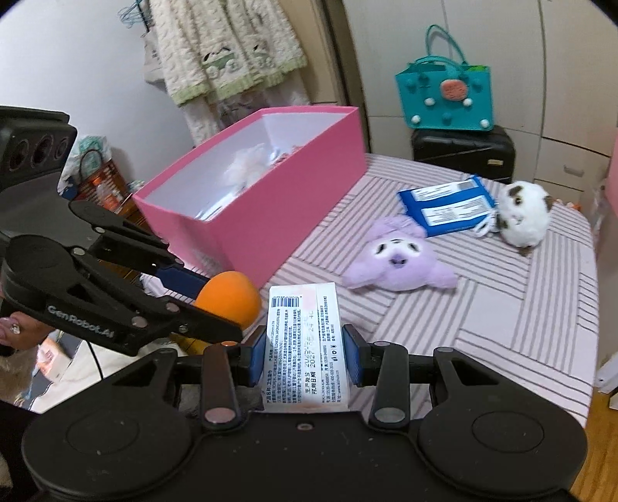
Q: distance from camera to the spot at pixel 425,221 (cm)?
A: Around 30.9 cm.
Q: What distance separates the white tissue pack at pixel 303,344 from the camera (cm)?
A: Around 14.1 cm.
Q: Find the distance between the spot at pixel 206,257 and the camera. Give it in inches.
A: Around 11.5 in.
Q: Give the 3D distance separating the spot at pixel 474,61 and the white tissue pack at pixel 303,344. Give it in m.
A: Around 1.031 m.
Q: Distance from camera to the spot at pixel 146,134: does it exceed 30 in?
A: Yes.
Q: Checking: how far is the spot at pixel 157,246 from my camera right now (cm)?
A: Around 19.2 cm.
